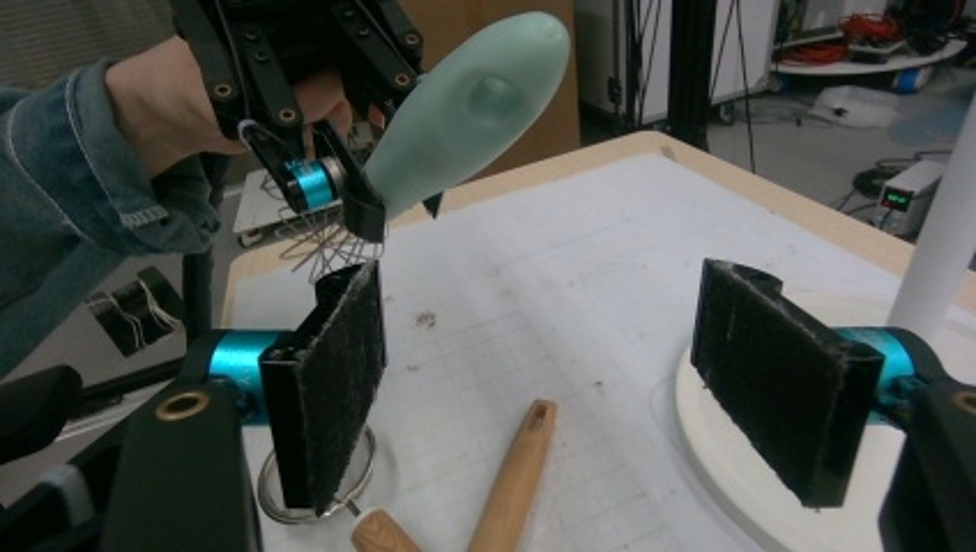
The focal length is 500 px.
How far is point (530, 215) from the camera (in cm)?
53.5
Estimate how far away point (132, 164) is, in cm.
24.7
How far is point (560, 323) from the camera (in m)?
0.389
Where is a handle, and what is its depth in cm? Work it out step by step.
Pixel: (516, 481)
Endpoints: (500, 472), (536, 486)
Span in the image = sqrt((536 - 500)^2 + (486 - 472)^2) = 39 px
Actual span ≈ 2.1 cm
Depth = focal length * actual span / span in the image = 500 * 2.1 / 39 = 26.9 cm
